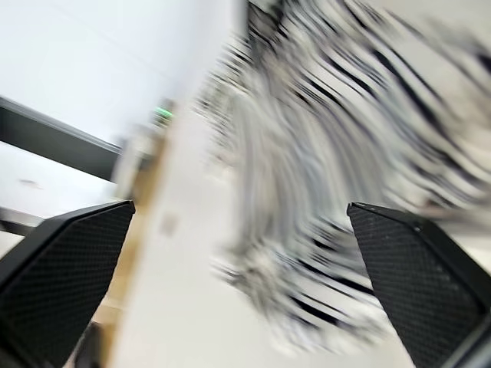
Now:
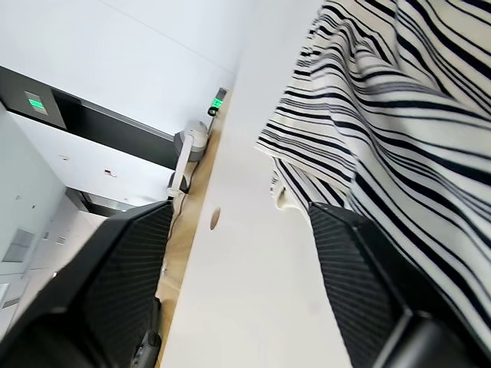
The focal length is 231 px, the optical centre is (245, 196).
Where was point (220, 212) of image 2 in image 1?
[176, 218]
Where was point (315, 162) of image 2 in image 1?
moved
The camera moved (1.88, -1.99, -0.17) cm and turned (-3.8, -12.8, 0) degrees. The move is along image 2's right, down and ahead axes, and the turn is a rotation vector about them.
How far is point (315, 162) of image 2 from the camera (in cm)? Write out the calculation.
Same point in image 1: it moved, so can't triangulate
Depth ≈ 19.2 cm
